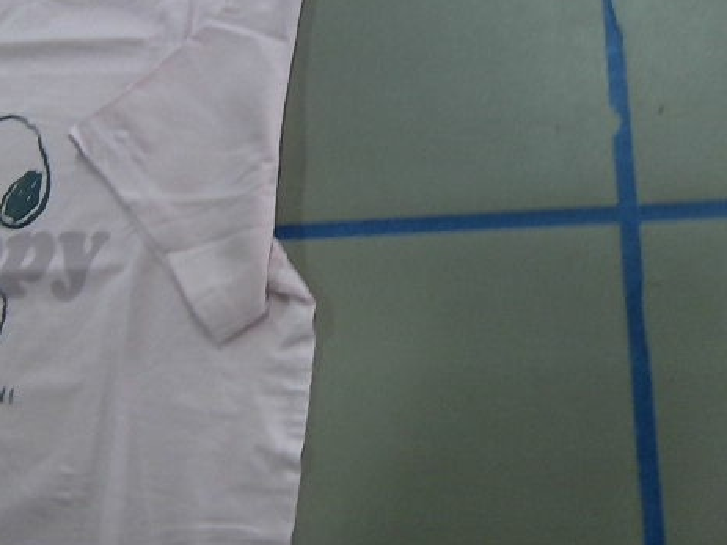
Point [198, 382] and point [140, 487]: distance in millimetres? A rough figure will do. As the crow flies, point [198, 382] to point [140, 487] is 67 mm.
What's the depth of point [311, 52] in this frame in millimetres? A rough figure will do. The range from the camera to point [311, 52] is 440 mm.
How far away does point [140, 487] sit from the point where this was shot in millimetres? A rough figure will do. The z-distance from the camera to point [140, 487] is 421 mm.
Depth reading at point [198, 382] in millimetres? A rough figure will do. The distance between the lens and point [198, 382] is 422 mm.
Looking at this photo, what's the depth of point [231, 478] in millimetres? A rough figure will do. The range from the camera to point [231, 478] is 409 mm.
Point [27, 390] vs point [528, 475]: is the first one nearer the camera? No.
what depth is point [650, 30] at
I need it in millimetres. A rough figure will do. From where the picture was taken, point [650, 30] is about 391 mm away.
